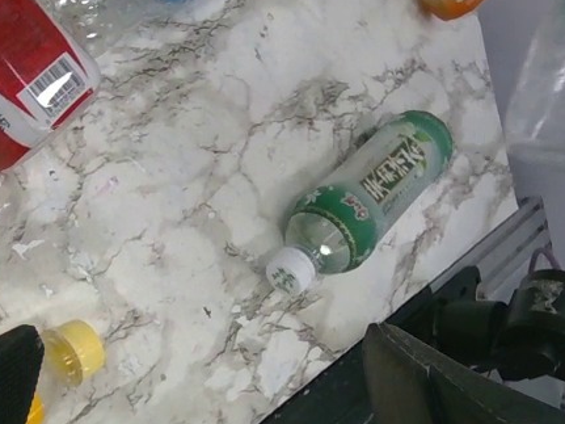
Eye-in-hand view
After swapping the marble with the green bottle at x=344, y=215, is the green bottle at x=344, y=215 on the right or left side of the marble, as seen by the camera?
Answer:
left
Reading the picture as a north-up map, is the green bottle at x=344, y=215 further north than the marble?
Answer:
no
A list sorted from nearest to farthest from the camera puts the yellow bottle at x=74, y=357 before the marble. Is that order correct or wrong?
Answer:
correct
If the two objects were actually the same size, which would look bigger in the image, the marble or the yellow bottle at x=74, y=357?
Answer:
the yellow bottle
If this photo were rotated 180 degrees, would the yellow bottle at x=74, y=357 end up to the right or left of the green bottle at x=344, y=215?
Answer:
right
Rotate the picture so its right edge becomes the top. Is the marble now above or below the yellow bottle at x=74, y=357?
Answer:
above
